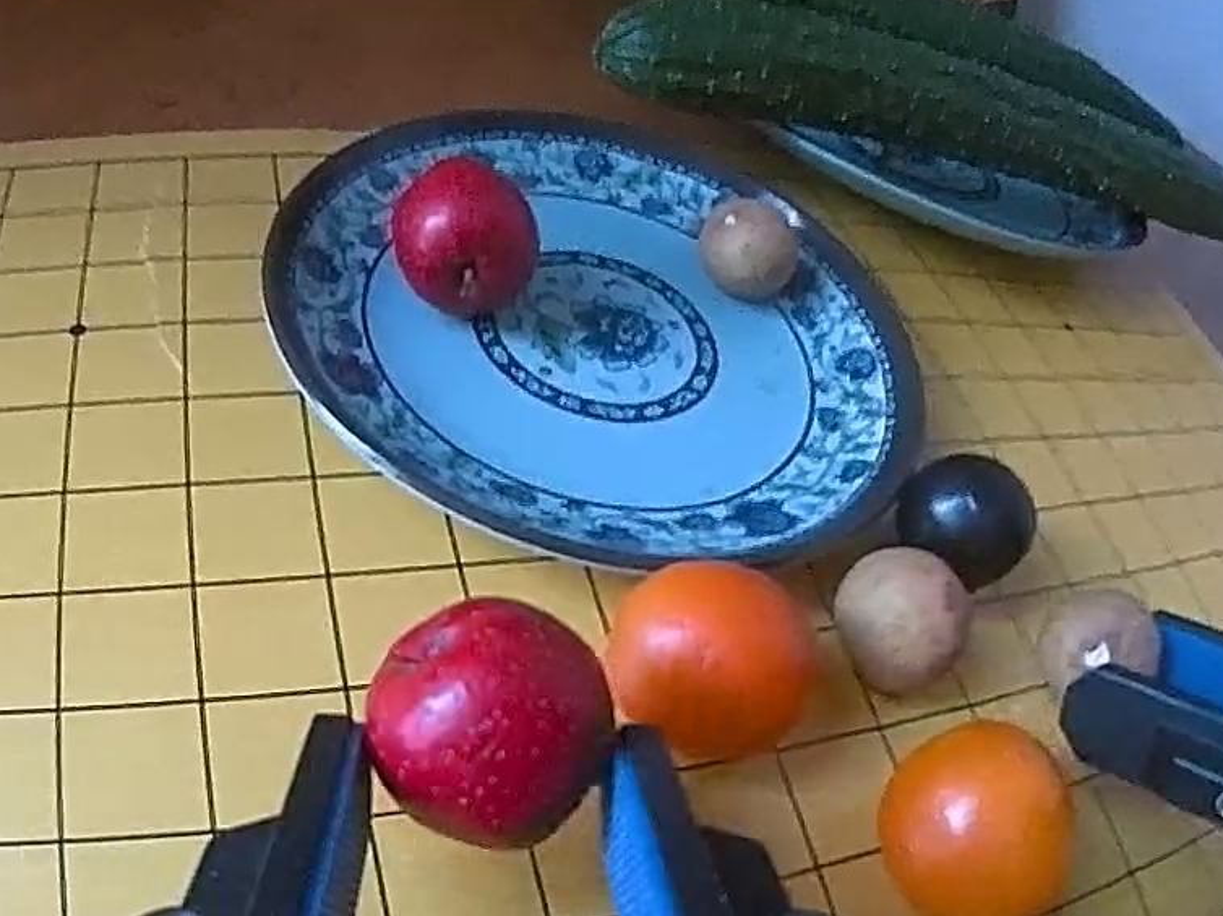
Q1. closer one? the patterned plate @ x=860, y=425 / the red apple @ x=490, y=744
A) the patterned plate
B) the red apple
A1. B) the red apple

Q2. Edge to edge, how wide is the red apple @ x=490, y=744?
A) 4.2 cm
B) 2.9 cm
A2. B) 2.9 cm

Q3. Estimate the real-world distance between the red apple @ x=490, y=744 and the patterned plate @ x=860, y=425.
A) 9.4 cm
B) 13.8 cm
A3. B) 13.8 cm

